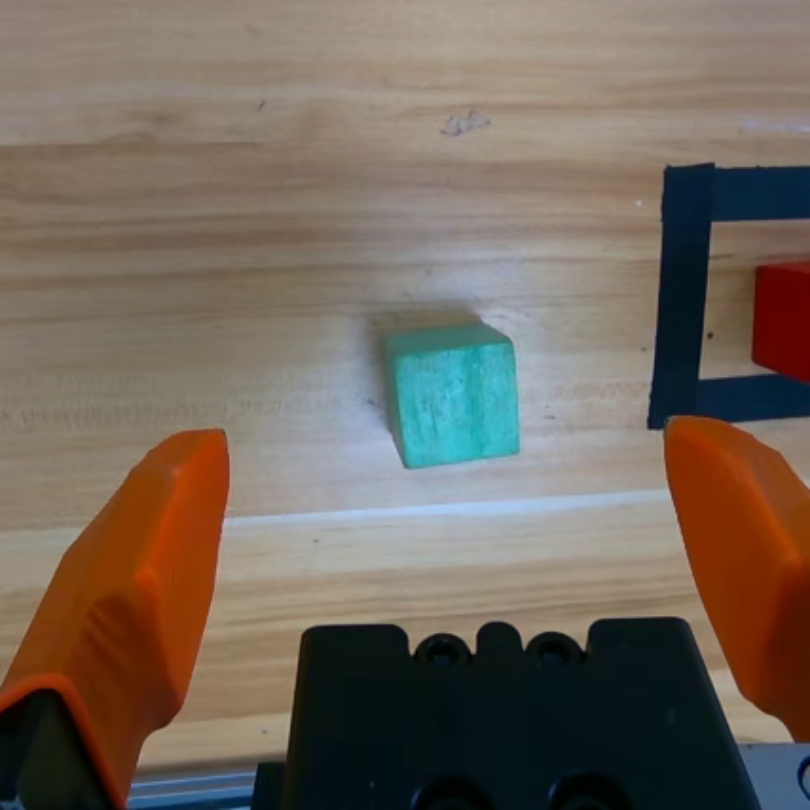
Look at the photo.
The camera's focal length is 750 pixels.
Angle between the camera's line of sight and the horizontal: 74 deg
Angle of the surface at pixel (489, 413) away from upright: 89 deg
